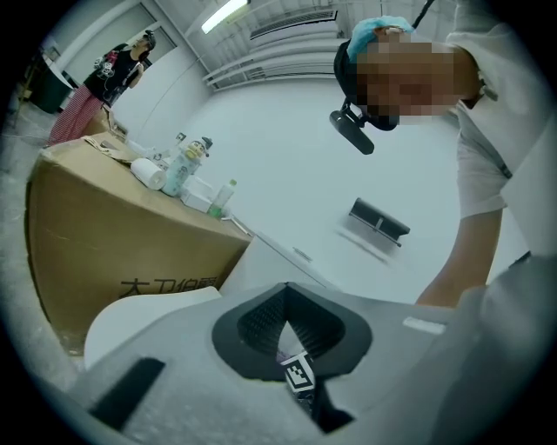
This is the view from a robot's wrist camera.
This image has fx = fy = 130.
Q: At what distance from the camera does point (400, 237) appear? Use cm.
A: 52.9 cm
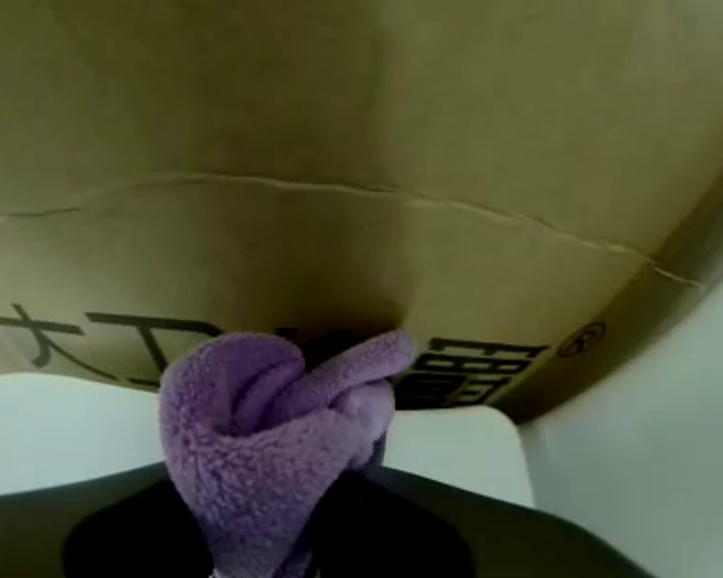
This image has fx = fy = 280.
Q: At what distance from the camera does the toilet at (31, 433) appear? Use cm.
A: 8.2 cm
